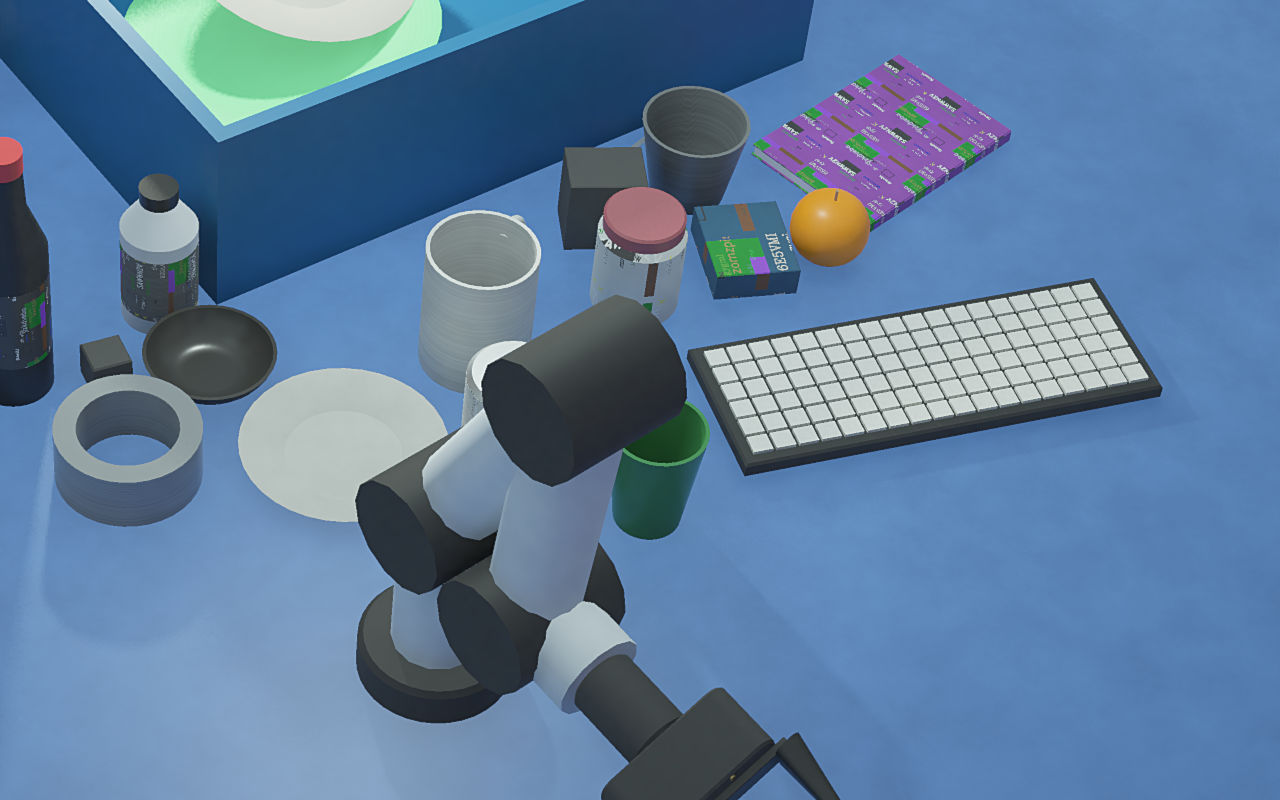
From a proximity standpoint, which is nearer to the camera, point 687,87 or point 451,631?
point 451,631

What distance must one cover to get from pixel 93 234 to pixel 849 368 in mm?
613

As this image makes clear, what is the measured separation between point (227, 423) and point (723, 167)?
468mm

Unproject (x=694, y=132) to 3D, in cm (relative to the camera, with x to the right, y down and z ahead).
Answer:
(4.6, -22.4, 257.1)

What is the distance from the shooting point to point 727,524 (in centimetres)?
231.4

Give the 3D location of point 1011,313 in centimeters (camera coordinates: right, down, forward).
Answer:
(30.0, -7.0, 248.6)

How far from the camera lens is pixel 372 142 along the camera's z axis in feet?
7.907

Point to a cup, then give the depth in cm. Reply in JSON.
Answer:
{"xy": [659, 475], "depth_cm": 223.0}

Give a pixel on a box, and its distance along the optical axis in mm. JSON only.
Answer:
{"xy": [594, 188], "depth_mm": 2459}

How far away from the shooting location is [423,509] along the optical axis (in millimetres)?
2015

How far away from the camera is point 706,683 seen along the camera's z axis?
220.5 centimetres

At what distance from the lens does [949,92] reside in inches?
105.44

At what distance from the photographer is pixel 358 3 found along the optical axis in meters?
2.587

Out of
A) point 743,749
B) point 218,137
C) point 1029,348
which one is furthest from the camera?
point 1029,348

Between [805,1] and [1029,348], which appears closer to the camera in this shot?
[1029,348]

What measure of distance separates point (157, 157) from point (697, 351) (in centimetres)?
44.9

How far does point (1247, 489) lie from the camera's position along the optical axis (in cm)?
239.7

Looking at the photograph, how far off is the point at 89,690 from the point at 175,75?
1.622 ft

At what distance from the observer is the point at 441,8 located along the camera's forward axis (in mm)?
2699
